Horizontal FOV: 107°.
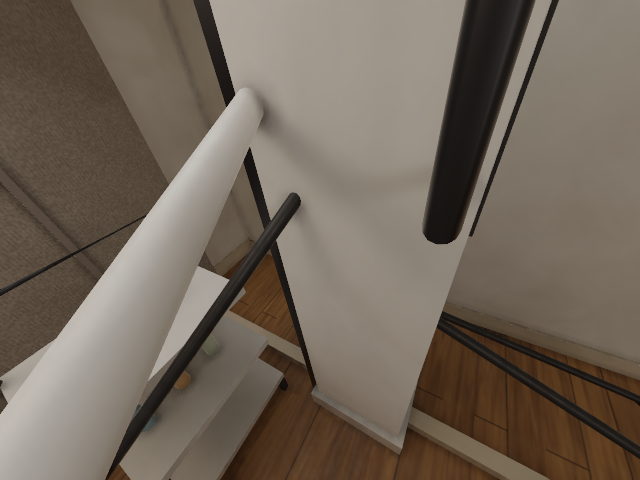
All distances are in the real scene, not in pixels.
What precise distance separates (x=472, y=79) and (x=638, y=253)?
1532 mm

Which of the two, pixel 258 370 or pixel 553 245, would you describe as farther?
pixel 258 370

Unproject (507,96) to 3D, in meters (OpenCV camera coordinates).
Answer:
(0.213, -0.163, 0.269)

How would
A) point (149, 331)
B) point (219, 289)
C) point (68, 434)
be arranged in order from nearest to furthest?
point (68, 434) → point (149, 331) → point (219, 289)

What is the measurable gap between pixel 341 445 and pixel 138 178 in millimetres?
1869

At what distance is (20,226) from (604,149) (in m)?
2.424

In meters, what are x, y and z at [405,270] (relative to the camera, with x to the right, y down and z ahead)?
(0.179, 0.064, 0.496)

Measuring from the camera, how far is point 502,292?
1.436m

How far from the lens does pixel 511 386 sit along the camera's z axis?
135.3 centimetres

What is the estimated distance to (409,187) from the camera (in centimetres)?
38.8

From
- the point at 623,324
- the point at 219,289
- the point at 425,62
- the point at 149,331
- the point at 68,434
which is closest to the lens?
the point at 68,434

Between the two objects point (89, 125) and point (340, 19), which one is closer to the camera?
point (340, 19)

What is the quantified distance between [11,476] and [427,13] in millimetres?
456

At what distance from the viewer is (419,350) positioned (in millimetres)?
636

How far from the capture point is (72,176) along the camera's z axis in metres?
1.166

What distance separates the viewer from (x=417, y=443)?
120.5 cm

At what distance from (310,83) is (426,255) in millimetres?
357

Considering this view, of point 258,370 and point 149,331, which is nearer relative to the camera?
point 149,331

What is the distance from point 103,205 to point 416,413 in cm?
201.7

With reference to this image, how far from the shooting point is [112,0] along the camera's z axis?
4.074 feet

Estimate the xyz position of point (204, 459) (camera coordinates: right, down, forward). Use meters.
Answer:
(-0.537, 1.021, 1.104)

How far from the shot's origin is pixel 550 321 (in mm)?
1391

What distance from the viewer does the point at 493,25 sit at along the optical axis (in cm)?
13.8
